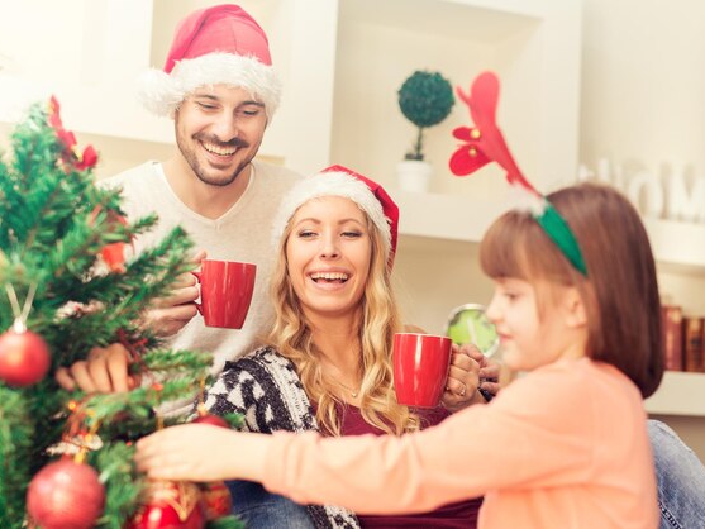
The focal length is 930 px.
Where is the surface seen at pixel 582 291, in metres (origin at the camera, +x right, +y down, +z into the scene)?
(0.26, 0.03, 1.06)

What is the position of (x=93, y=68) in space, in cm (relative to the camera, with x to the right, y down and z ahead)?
(-72, -54, 257)

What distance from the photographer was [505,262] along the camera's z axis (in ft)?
3.58

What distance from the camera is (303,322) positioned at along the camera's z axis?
191 cm

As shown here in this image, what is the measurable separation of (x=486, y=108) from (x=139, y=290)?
0.44 metres

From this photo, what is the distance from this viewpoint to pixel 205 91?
2012 millimetres

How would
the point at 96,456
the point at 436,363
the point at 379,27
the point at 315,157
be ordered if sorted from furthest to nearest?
1. the point at 379,27
2. the point at 315,157
3. the point at 436,363
4. the point at 96,456

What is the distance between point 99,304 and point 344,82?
2136 mm

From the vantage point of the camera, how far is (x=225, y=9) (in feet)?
6.94

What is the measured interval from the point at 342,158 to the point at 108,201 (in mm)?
2086

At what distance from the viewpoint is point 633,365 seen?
3.59 feet

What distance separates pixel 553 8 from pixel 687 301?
4.21 ft

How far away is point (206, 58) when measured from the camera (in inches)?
79.5

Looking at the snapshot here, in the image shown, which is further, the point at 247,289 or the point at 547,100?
the point at 547,100

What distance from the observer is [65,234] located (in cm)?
101

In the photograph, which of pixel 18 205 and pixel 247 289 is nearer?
pixel 18 205

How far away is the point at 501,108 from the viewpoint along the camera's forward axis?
10.4 feet

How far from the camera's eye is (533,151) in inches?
116

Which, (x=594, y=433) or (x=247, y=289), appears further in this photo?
(x=247, y=289)

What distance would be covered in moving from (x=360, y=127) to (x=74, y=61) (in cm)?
93

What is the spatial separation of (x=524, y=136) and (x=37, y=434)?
7.56 ft

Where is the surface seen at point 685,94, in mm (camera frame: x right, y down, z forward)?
(1263, -646, 3551)

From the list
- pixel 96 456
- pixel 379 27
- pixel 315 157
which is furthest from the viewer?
pixel 379 27
